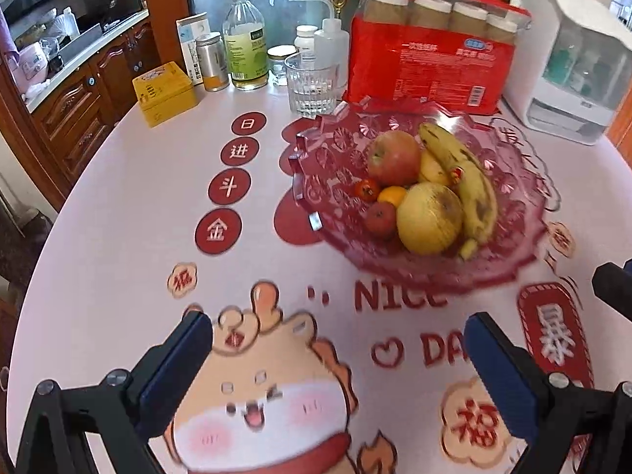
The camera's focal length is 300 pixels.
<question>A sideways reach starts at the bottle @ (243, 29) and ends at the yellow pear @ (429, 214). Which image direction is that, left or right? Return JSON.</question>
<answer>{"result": "right"}</answer>
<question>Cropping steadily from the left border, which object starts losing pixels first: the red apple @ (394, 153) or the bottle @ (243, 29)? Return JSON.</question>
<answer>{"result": "the bottle"}</answer>
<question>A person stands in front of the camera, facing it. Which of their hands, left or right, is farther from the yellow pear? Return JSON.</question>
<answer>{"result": "right"}</answer>
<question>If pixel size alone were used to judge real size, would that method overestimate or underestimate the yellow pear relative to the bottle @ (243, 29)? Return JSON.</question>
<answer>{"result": "overestimate"}</answer>
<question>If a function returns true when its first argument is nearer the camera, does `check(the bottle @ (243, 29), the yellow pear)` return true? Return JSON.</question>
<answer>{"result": "no"}</answer>
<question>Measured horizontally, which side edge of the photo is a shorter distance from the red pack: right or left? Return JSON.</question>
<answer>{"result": "right"}</answer>
